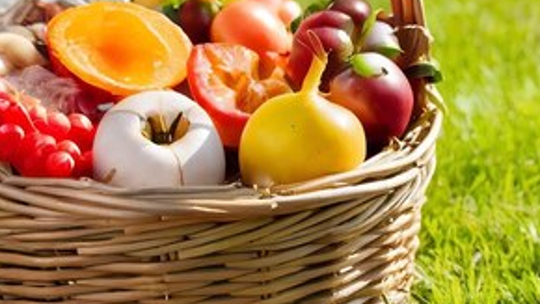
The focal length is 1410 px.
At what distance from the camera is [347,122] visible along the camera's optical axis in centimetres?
211

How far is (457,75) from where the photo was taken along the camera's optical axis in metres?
3.74

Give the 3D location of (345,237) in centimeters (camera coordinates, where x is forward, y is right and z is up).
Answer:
(205, 11, -12)

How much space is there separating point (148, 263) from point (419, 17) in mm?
716

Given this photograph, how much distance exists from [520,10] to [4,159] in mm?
2718

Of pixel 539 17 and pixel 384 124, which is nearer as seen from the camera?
pixel 384 124

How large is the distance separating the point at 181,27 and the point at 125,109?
1.75ft

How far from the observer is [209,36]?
2.68 metres

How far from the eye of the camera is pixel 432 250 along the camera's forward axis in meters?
2.63

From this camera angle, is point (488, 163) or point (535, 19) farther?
point (535, 19)

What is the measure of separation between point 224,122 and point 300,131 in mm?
245

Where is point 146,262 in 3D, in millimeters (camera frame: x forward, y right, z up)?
(1997, -172, -153)

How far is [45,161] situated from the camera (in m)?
2.09

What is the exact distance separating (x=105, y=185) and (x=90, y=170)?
0.20 m

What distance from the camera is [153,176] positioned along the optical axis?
2.08 metres

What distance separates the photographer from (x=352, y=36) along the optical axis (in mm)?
2394

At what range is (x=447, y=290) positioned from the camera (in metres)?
2.43

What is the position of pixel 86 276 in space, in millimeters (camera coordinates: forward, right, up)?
(2022, -258, -175)

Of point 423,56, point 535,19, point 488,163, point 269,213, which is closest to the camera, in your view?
point 269,213

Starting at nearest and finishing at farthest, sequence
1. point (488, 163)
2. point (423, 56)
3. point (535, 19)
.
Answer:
point (423, 56) → point (488, 163) → point (535, 19)

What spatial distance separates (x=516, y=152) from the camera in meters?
3.06

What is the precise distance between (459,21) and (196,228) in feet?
8.19
